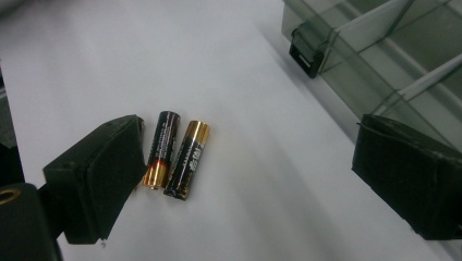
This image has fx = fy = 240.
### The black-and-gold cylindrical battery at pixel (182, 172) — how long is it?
0.048 m.

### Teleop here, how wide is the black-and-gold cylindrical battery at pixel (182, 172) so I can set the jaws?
0.013 m.

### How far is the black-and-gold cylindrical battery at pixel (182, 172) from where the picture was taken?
0.140 m.

